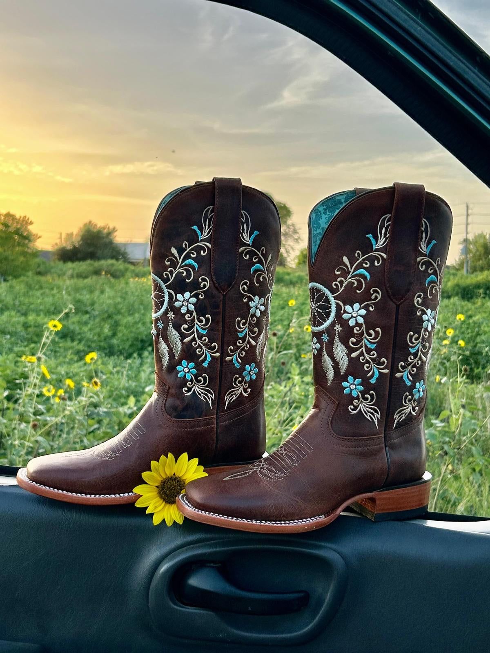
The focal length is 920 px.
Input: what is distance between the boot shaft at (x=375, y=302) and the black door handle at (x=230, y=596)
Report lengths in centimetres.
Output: 33.6 centimeters
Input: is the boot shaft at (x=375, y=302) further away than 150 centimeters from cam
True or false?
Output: False
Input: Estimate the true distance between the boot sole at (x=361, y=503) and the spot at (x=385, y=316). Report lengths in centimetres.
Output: 20.3 centimeters
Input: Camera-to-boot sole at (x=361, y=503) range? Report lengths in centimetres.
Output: 97.1 centimeters
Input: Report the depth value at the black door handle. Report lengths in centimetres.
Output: 94.8 centimeters
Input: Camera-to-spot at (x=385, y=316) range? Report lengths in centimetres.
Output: 92.1 centimeters
